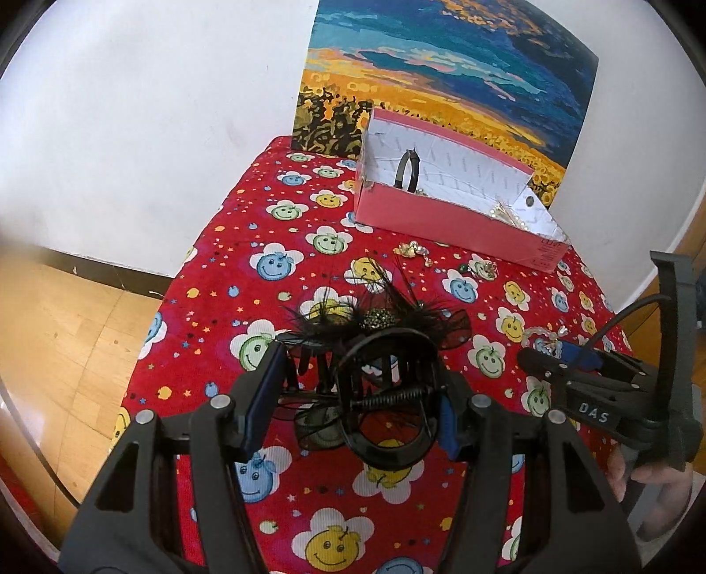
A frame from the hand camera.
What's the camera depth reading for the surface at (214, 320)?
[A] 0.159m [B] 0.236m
A
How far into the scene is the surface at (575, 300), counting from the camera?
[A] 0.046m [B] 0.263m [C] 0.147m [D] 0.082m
B
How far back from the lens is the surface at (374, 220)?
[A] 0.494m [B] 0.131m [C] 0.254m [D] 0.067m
C
